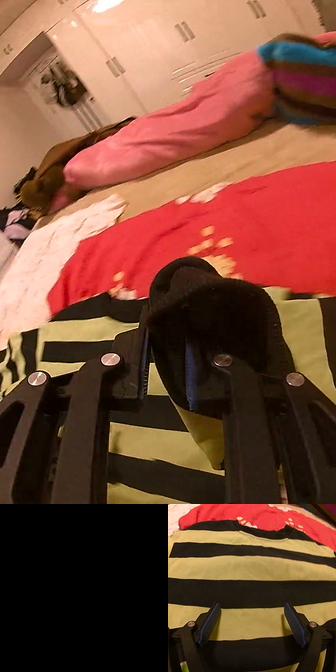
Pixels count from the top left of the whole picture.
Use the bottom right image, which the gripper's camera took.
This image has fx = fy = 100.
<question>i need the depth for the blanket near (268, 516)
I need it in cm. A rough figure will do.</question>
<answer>26</answer>
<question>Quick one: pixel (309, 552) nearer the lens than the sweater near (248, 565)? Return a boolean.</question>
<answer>false</answer>
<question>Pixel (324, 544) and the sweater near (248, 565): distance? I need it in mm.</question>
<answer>272</answer>
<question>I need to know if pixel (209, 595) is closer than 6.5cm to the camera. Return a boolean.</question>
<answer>false</answer>
